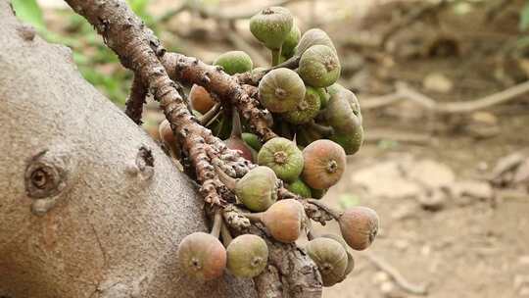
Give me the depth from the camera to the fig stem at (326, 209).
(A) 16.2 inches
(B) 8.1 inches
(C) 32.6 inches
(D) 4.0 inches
C
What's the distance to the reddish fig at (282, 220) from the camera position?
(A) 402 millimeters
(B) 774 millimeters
B
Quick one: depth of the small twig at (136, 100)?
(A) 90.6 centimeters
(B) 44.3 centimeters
A
